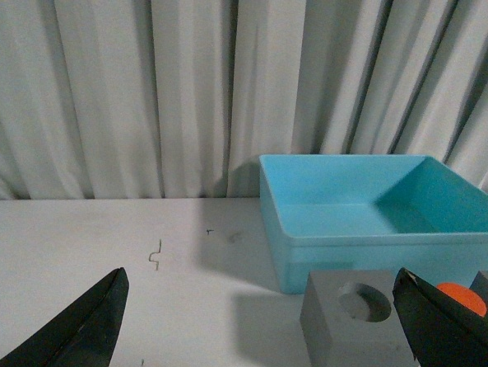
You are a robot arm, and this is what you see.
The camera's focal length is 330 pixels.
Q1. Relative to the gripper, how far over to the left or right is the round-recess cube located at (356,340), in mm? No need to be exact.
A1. 107 right

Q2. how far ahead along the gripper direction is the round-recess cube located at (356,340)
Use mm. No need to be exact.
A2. 109

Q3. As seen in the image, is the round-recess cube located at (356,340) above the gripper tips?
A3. no

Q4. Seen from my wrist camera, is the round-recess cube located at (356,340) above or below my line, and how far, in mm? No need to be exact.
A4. 176 down

